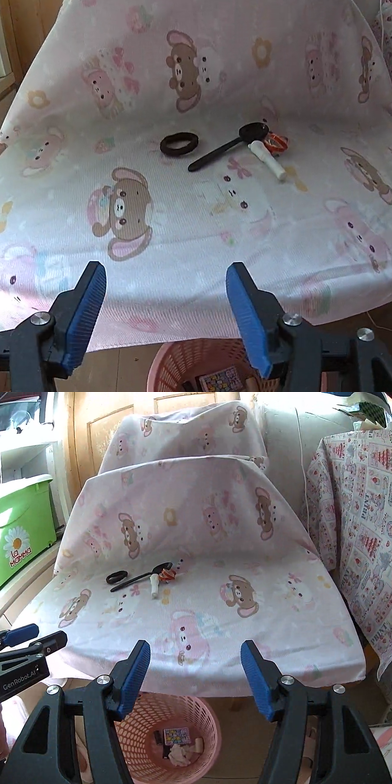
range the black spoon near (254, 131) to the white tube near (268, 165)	55 mm.
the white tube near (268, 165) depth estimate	250 mm.
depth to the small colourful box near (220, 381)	427 mm.
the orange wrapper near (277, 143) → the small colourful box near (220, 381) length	446 mm.
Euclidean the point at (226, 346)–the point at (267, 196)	352 mm.
